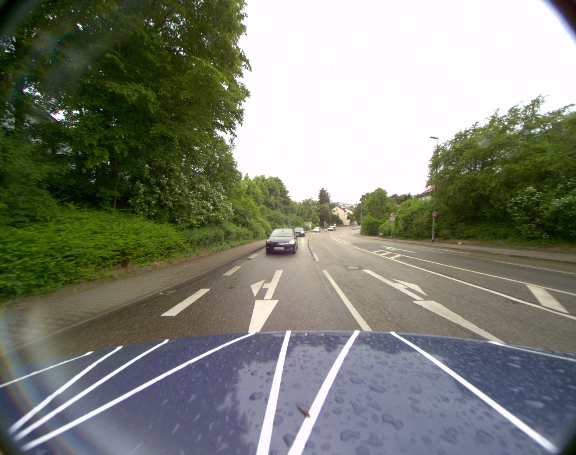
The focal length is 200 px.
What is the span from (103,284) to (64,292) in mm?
734

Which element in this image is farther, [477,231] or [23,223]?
[477,231]

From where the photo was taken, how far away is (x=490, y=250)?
42.7 ft

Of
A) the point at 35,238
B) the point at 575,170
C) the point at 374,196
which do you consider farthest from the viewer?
the point at 374,196

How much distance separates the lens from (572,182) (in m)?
10.5

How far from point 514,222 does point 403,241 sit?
9801 millimetres

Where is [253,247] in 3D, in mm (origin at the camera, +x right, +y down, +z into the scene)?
(-2641, 1272, 14796)

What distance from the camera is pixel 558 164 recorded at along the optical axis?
10.3 m

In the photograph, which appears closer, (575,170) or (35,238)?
(35,238)

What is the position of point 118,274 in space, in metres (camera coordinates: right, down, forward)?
(-5.07, 1.32, 6.01)

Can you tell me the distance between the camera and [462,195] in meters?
15.1

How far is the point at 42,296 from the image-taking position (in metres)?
4.14

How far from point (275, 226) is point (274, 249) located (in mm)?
21085

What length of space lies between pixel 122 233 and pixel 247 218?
1440cm

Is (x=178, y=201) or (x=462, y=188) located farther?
(x=462, y=188)

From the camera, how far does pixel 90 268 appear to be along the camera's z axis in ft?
16.7

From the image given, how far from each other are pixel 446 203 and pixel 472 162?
3782 millimetres

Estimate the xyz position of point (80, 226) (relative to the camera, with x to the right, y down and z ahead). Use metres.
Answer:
(-5.73, -0.10, 5.56)

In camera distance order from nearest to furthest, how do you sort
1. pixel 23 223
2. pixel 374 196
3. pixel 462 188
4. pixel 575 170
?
pixel 23 223
pixel 575 170
pixel 462 188
pixel 374 196

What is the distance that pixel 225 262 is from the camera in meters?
9.01

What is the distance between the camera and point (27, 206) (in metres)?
4.83

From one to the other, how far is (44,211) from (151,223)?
14.3 feet

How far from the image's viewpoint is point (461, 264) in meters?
8.72
